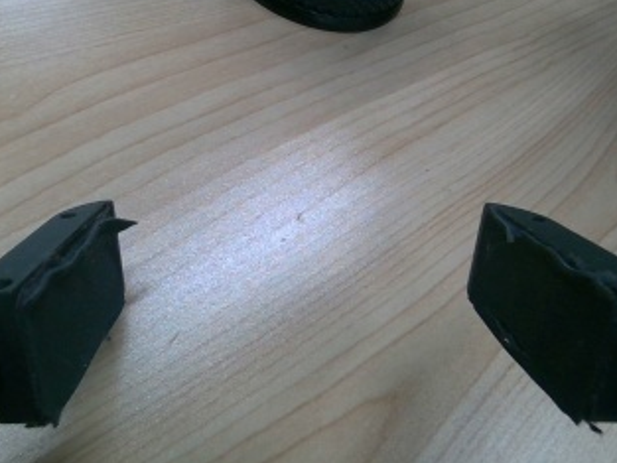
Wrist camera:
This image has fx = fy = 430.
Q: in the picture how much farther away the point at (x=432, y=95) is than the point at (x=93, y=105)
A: 48 millimeters
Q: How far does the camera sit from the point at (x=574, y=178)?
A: 176 millimeters
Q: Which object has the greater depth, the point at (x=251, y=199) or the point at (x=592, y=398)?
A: The point at (x=251, y=199)
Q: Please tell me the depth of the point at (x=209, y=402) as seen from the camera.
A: 99 millimeters
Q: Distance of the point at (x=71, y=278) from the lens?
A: 70 millimeters
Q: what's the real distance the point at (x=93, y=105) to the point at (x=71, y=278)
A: 78 millimeters
